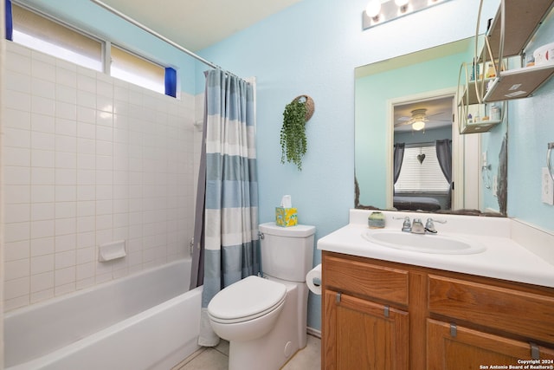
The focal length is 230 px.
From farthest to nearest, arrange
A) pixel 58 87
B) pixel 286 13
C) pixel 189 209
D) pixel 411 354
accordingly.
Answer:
pixel 189 209 > pixel 286 13 > pixel 58 87 > pixel 411 354

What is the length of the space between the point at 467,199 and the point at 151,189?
2340 mm

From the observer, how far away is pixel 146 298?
200 centimetres

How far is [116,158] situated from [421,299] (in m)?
2.19

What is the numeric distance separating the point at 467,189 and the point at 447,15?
991mm

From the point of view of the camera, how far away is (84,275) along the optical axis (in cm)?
169

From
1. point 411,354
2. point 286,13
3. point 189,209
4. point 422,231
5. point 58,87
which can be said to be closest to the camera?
point 411,354

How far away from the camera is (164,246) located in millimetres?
2197

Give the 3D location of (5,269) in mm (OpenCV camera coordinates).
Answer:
(-1623, 502, 1403)

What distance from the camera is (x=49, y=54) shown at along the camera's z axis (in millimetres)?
1567

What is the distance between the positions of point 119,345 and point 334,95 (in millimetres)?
1950

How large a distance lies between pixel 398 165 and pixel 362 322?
3.10 ft

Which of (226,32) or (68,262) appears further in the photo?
(226,32)

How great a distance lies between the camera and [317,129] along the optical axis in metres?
1.75

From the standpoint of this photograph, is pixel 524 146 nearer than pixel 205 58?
Yes

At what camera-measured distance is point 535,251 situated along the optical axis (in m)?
0.92

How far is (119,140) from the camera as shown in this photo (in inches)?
74.6

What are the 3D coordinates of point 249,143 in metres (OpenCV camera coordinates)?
(-0.23, -0.35, 1.99)

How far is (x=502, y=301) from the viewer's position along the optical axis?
78 cm

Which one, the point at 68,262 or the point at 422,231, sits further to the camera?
the point at 68,262

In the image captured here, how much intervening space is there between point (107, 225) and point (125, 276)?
444mm

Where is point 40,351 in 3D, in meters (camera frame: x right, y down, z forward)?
(-1.42, 1.00, 1.41)

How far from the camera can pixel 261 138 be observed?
80.1 inches
